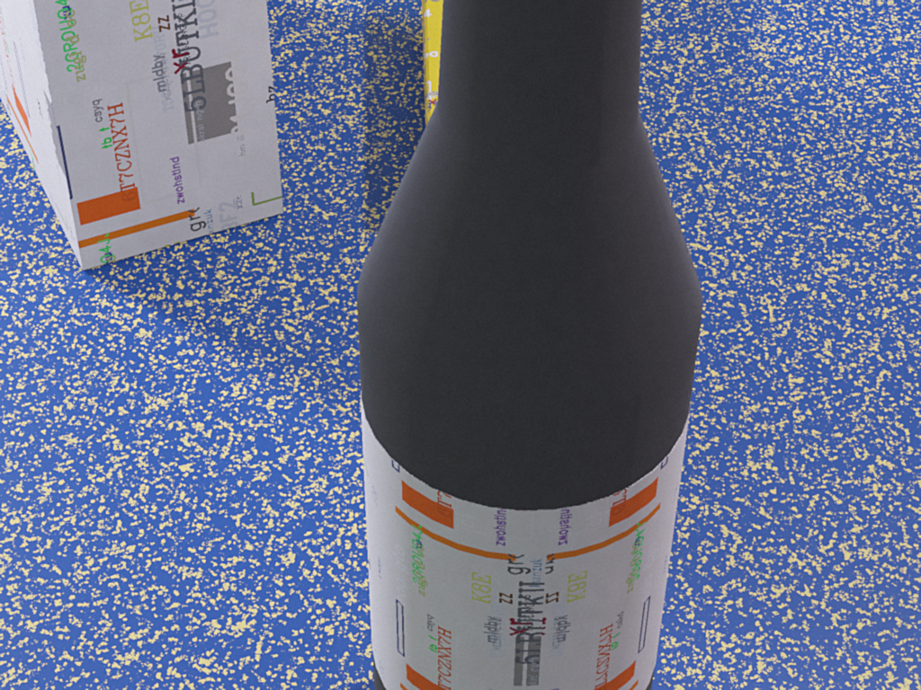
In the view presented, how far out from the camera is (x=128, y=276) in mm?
526

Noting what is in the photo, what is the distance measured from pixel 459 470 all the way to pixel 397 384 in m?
0.018

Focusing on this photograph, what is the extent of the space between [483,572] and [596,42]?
0.343 ft

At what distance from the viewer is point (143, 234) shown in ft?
1.731

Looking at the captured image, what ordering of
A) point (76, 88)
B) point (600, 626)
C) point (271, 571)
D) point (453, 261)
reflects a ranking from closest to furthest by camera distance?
1. point (453, 261)
2. point (600, 626)
3. point (271, 571)
4. point (76, 88)

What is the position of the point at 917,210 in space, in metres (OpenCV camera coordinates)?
(0.137, -0.040, 0.549)

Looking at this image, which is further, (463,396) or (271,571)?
(271,571)

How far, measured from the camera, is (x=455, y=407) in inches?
11.77

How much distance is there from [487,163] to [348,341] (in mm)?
231

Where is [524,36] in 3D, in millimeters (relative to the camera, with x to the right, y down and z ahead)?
(9, -44, 263)

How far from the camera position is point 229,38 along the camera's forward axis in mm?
496

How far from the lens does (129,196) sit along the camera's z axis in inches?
20.34

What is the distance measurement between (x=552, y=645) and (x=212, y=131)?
22.7 centimetres

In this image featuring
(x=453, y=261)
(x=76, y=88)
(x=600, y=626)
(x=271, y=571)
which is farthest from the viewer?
(x=76, y=88)

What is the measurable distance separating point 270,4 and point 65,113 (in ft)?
0.500

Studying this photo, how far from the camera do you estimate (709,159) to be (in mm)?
566

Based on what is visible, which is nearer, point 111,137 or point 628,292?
point 628,292

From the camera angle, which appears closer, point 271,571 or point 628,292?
point 628,292

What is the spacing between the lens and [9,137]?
572mm

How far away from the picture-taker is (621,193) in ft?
0.938

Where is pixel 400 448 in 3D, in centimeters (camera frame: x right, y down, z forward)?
(-1.0, 1.8, 31.6)

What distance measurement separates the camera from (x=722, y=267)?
0.530 metres
